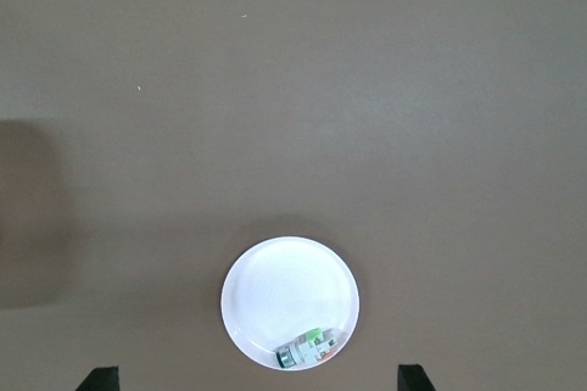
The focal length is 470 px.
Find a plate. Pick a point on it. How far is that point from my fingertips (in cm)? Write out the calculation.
Where the fingertips would meet: pixel (259, 374), depth ≈ 16.4 cm
Plate: pixel (289, 286), depth ≈ 63.8 cm
Forward = object depth - fingertip depth = 63.8 - 16.4 = 47.4 cm
Right of the fingertips ≈ 1.0 cm
Down from the fingertips ≈ 5.4 cm
Straight-line distance = √(forward² + right² + down²) = √(47.4² + 1.0² + 5.4²) = 47.7 cm
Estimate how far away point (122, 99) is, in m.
0.621
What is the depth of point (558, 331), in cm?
64.1
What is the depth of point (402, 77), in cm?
61.1
